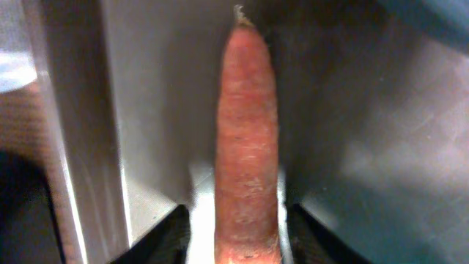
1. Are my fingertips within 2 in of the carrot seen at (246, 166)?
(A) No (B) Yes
B
